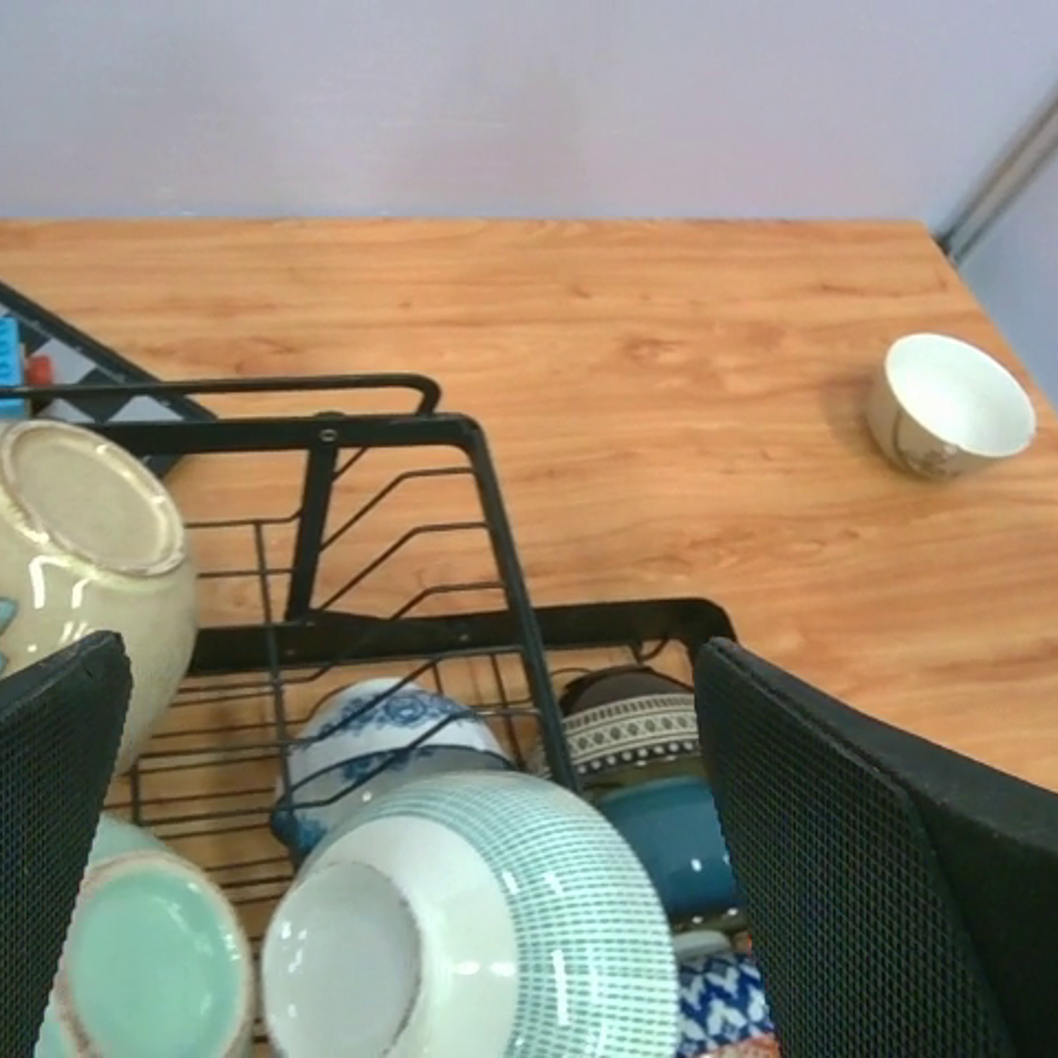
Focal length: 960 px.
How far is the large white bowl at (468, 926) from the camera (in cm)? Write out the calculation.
Physical span: about 9.2 cm
Opposite edges: (274, 914), (660, 914)
Apparent span = 660 - 274 = 386 px
Depth = focal length * physical span / apparent span = 960 * 9.2 / 386 = 22.9 cm
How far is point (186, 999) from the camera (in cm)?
20.5
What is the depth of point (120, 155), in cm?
67.4
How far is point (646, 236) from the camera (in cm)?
82.6
